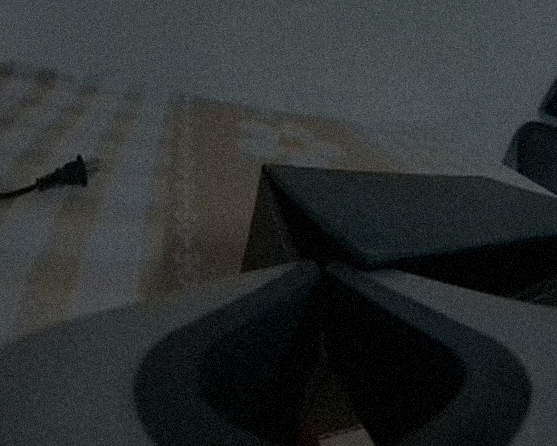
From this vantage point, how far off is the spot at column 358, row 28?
22.1 inches
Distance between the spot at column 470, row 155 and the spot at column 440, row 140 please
3.4 inches
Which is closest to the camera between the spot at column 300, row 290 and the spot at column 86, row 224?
the spot at column 300, row 290
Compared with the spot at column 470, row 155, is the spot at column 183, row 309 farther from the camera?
no
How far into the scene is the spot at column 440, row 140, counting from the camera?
27.3 inches
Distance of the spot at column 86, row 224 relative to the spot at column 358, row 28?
23.4 inches
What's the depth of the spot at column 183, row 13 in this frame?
18.4 inches
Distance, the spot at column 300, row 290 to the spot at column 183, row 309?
1.3 inches
